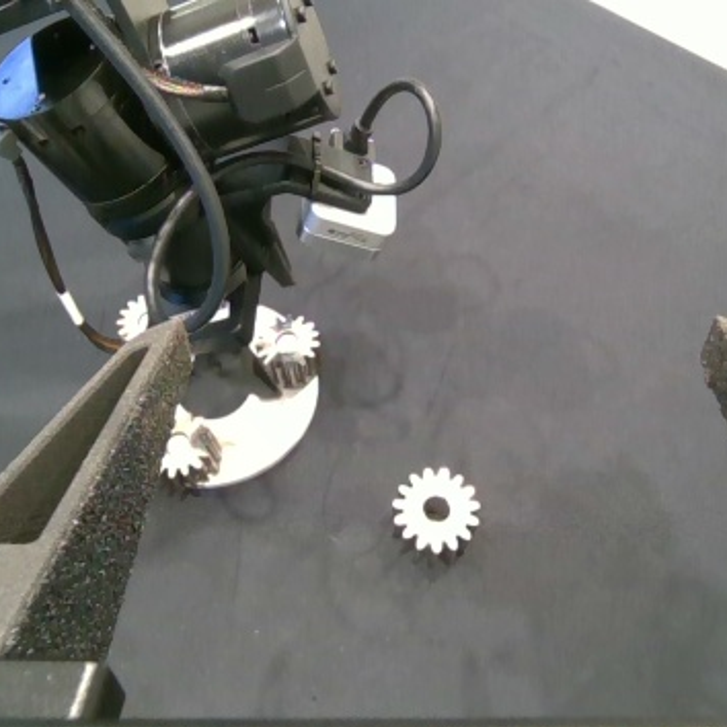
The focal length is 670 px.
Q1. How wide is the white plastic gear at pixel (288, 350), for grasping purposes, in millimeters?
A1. The white plastic gear at pixel (288, 350): about 41 mm.

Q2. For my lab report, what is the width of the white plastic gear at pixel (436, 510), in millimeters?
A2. 47 mm wide.

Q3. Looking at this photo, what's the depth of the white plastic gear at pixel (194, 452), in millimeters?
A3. It's 403 mm away.

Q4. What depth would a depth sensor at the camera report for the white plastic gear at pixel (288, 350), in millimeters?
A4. It's about 437 mm away.

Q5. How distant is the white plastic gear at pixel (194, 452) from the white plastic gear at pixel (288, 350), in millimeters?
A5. It comes to 89 mm.

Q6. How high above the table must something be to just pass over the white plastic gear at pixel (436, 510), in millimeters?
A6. Its top is 17 mm up.

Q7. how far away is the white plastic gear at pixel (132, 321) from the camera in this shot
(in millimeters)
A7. It's about 437 mm away.

